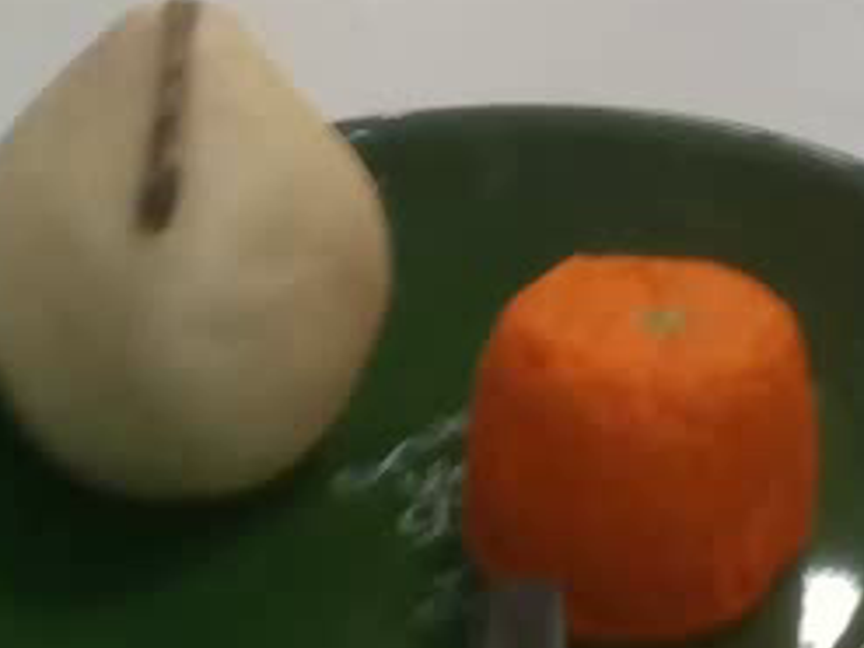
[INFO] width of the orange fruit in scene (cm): 6.1
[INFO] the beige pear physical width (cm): 7.7
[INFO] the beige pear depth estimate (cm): 35.9
